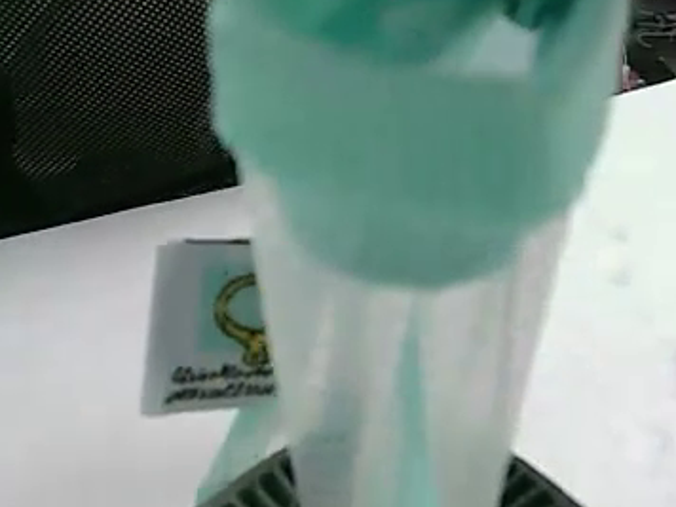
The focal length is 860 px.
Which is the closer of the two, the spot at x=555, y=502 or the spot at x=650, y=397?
spot at x=555, y=502
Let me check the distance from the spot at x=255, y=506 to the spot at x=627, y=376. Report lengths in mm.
256
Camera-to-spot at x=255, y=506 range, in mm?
113
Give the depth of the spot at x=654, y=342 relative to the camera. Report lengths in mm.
350
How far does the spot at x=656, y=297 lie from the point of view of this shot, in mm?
374
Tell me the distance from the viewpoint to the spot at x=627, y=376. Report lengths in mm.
335
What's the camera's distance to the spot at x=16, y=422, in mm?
335
